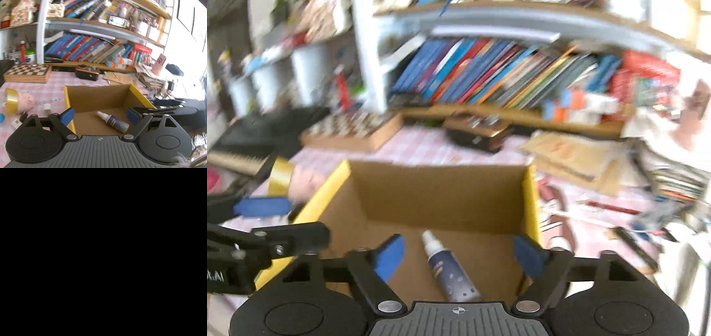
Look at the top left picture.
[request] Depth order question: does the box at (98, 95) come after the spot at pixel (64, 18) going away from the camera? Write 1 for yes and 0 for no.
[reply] 0
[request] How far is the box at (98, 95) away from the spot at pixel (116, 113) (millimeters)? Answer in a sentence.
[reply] I get 113 mm.
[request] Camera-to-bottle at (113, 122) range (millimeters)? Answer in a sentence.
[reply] The depth is 284 mm.
